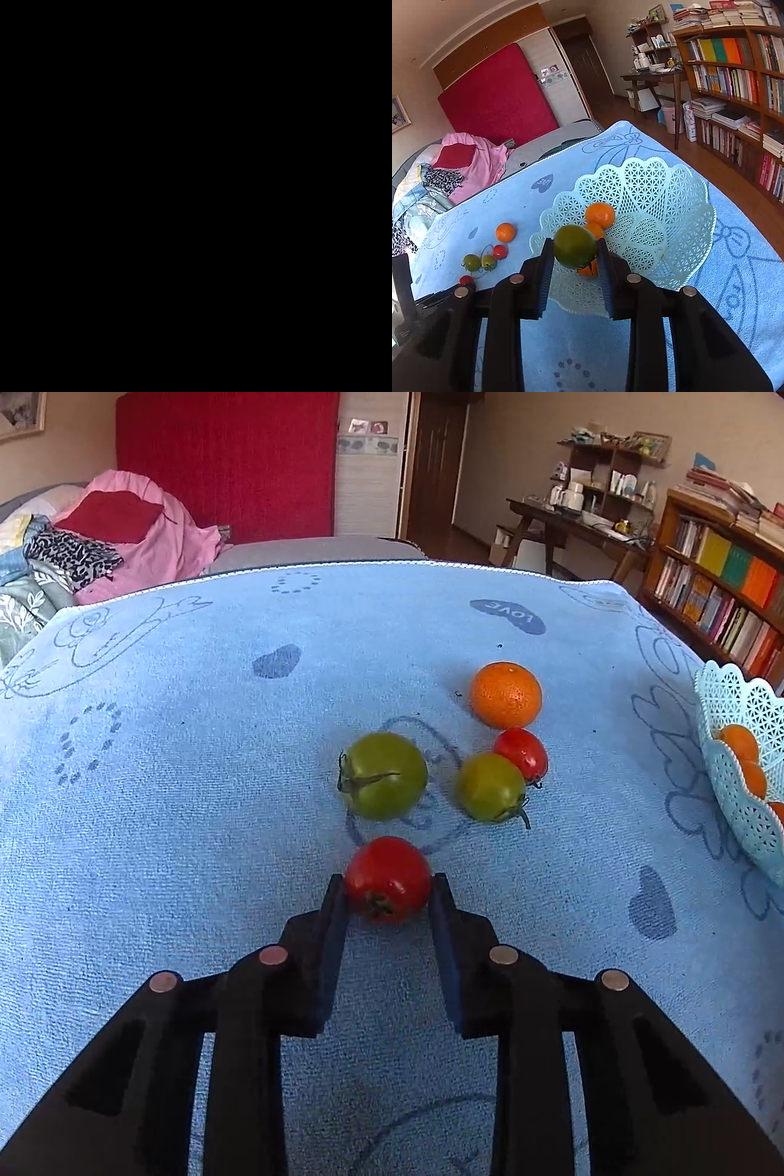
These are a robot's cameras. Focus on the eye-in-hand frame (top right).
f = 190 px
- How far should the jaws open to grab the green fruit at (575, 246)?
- About 1 in.
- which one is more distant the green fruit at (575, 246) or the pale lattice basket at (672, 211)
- The pale lattice basket.
